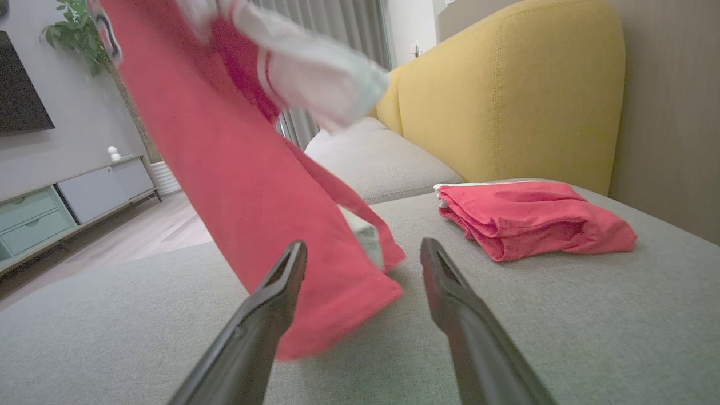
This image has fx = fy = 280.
**Question:** Camera distance of point (333, 352)?
**Answer:** 21.8cm.

**Question:** Which one's nearer, point (403, 32) or point (152, 314)?
**Answer:** Point (152, 314).

**Question:** How much distance separates the camera from point (104, 167)?
**Answer:** 223.6cm.

**Question:** Distance from point (433, 122) to point (333, 352)?
**Answer:** 90.6cm.

**Question:** Can you tell how far point (433, 122) is from the camera?
**Answer:** 98.8cm.

**Question:** depth of point (555, 12)
**Answer:** 53.8cm.

